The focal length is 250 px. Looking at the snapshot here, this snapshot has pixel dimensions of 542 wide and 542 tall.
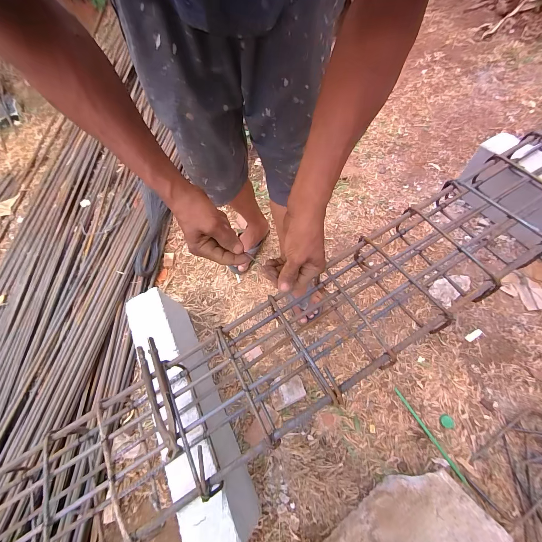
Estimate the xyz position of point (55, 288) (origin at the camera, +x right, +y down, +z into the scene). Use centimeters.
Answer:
(-77.5, 6.2, 91.1)

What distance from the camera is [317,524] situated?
22.46 inches

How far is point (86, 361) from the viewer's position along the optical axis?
75.4 centimetres

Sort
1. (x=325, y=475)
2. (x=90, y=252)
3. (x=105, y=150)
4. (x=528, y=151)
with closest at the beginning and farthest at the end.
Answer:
(x=325, y=475) < (x=528, y=151) < (x=90, y=252) < (x=105, y=150)

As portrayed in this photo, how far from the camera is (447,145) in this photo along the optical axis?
102.7cm

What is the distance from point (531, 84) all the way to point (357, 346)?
133.3 cm

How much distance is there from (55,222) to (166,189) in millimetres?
1062

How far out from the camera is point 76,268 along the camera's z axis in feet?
3.12

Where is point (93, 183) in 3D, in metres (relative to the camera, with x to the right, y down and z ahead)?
(-0.809, -0.399, 1.156)

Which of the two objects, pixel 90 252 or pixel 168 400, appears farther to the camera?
pixel 90 252

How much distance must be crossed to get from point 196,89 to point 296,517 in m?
0.90

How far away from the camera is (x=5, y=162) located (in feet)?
4.21

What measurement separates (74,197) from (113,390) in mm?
869

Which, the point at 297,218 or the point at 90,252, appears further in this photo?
the point at 90,252

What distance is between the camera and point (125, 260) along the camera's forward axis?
90.9 centimetres

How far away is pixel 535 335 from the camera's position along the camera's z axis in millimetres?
688

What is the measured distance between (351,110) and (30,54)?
30.5 centimetres

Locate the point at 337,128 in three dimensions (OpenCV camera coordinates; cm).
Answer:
(7.5, -15.9, 28.3)

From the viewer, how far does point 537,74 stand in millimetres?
1060

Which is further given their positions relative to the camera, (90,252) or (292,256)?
(90,252)

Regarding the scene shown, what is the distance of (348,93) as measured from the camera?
27.0 centimetres

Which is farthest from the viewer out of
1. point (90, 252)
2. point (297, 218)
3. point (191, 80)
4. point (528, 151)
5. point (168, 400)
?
point (90, 252)

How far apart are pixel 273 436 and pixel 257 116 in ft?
1.87
